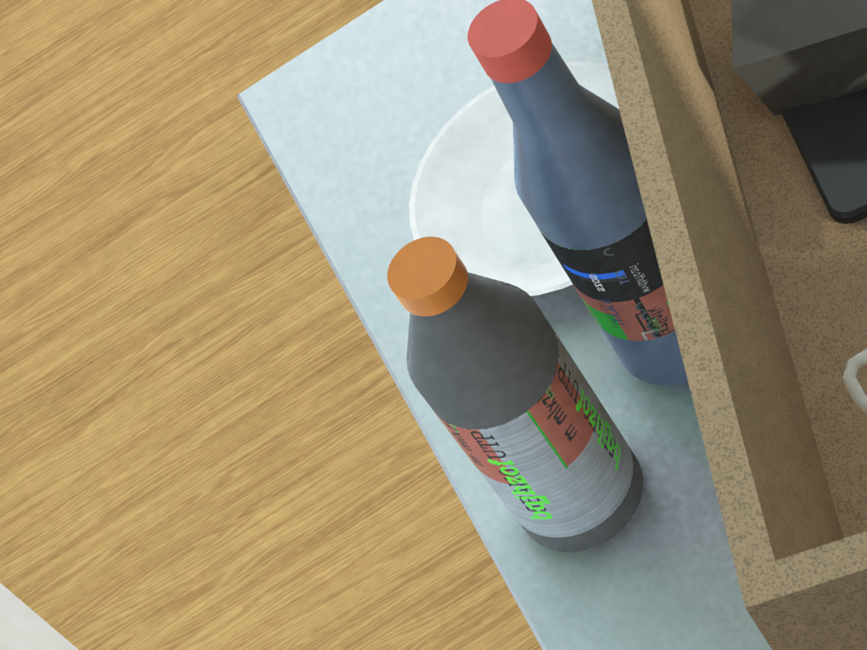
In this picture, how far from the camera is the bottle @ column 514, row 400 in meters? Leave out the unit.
0.97
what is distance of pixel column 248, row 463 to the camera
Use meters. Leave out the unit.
2.41
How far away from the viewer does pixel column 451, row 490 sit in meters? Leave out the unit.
2.29
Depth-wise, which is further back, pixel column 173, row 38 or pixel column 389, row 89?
pixel column 173, row 38
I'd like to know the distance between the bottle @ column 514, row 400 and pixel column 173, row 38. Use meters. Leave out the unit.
1.90
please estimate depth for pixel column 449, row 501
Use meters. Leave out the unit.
2.29
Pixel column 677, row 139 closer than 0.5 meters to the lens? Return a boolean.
False
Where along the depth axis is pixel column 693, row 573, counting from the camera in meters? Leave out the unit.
1.04
